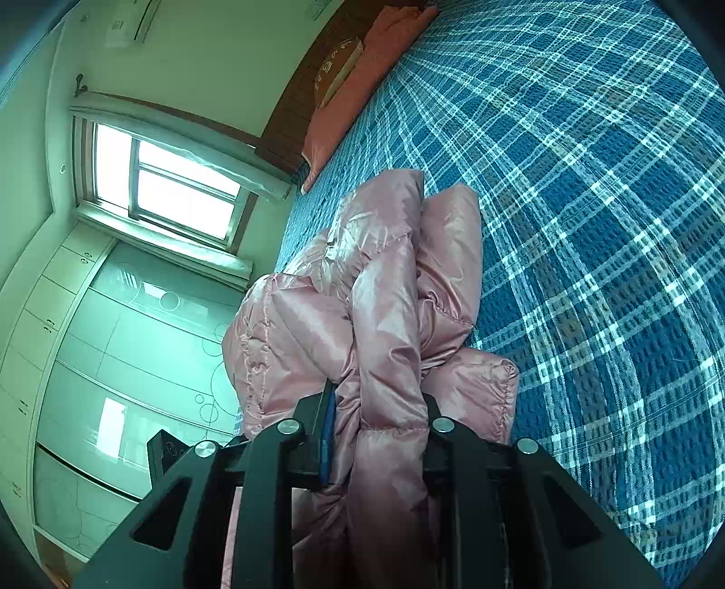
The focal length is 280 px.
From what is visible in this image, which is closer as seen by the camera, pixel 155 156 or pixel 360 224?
pixel 360 224

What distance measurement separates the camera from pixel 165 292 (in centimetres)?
205.2

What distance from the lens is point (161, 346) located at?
5.981ft

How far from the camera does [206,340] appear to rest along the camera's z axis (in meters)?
2.085

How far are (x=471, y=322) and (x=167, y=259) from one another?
2778 millimetres

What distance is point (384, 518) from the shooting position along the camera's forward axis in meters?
0.069

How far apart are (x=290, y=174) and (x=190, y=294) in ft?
4.822

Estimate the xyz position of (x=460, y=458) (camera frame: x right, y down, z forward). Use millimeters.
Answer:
(25, 41, 64)

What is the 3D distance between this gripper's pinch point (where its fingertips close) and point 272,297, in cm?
6.3

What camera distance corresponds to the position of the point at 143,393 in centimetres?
156.1

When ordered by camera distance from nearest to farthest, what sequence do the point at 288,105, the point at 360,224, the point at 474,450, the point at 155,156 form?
the point at 474,450 < the point at 360,224 < the point at 288,105 < the point at 155,156

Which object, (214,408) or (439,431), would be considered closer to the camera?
(439,431)

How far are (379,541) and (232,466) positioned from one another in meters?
0.054

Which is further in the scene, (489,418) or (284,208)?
(284,208)

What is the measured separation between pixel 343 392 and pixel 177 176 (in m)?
2.439

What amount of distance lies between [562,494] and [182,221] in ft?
9.119

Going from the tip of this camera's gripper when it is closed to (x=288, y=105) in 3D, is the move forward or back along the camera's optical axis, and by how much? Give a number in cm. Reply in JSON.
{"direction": "forward", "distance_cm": 110.4}

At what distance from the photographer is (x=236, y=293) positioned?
96.38 inches

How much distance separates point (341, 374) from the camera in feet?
0.338

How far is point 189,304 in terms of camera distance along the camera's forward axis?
2.138 meters

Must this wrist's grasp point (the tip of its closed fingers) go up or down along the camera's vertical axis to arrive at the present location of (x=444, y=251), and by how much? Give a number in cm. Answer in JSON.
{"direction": "up", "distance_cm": 6.1}

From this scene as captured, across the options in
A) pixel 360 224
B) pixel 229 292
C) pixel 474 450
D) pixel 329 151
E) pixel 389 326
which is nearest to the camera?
pixel 474 450

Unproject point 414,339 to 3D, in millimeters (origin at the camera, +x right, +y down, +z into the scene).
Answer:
(17, 12, 97)

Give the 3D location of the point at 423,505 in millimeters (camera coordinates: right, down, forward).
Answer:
(17, 62, 69)

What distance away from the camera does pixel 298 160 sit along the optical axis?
1.504 metres

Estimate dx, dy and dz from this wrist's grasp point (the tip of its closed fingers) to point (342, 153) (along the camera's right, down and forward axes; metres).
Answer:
(-0.075, -0.480, 0.611)
